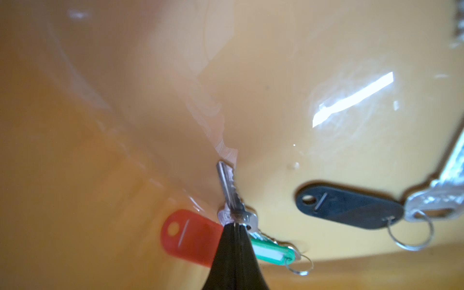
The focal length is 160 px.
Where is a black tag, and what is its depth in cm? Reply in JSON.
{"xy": [337, 204], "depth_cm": 7.9}
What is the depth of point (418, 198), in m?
0.07
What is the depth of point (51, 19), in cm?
5.5
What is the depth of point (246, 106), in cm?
6.2
